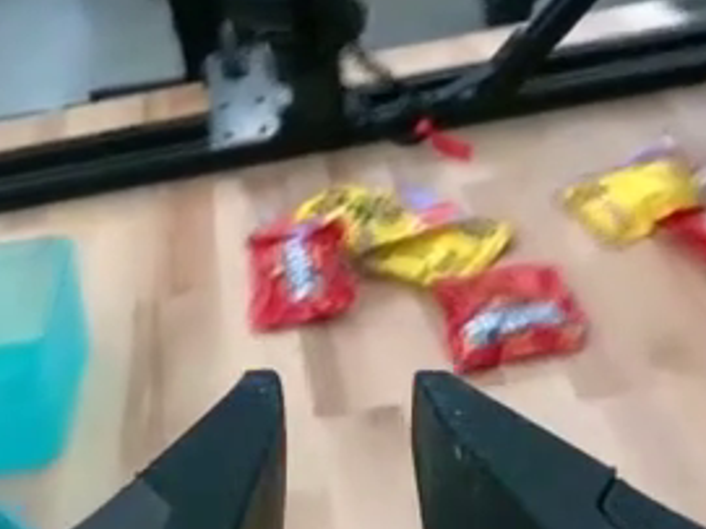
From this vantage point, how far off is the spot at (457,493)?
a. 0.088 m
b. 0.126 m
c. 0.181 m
a.
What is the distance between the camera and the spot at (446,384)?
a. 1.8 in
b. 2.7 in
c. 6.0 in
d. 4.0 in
d.
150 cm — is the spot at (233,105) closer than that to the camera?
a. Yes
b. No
a.
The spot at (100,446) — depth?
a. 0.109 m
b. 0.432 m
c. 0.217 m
b.
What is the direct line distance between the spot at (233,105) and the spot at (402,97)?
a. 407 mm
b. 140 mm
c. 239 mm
b.
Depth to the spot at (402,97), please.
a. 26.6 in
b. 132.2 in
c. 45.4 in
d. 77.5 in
a.
